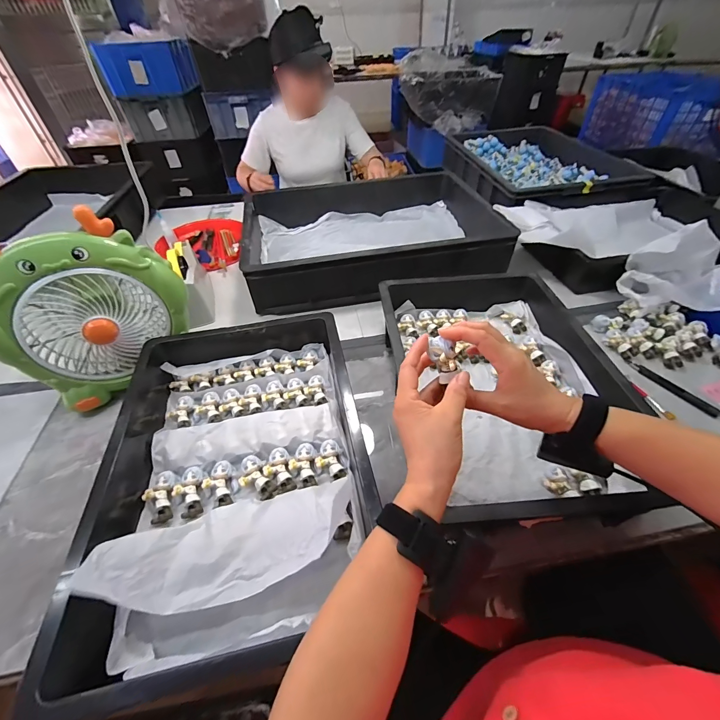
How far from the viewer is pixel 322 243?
884mm

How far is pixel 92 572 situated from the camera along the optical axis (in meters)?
0.30

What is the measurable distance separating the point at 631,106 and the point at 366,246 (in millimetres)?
1772

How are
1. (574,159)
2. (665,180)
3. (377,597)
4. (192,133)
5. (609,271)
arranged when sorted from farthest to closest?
(192,133), (574,159), (665,180), (609,271), (377,597)

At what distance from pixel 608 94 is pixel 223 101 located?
79.46 inches

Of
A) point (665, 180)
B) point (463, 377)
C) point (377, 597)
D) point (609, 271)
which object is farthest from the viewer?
point (665, 180)

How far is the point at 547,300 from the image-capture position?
0.61 m

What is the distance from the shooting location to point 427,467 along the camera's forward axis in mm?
275

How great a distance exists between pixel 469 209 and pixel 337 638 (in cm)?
89.5

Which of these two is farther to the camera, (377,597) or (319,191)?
(319,191)

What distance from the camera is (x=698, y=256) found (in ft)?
1.99

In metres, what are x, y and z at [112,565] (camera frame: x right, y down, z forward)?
(-0.234, 0.194, 0.316)

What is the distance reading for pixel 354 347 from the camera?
64.1 cm

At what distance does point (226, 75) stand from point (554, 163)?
5.405ft

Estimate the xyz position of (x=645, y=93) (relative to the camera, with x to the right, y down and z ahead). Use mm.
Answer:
(1337, -1247, 1560)

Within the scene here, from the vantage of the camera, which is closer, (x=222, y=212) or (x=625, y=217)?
(x=625, y=217)

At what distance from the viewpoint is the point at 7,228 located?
102.4cm

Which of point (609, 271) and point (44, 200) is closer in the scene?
point (609, 271)

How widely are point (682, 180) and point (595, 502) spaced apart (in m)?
0.92

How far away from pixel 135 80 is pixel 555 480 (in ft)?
8.14

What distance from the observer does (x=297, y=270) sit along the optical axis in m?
0.66

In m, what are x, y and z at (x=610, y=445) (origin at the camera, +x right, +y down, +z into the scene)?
(0.236, 0.081, 0.314)

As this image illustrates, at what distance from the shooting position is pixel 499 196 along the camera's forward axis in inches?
35.55
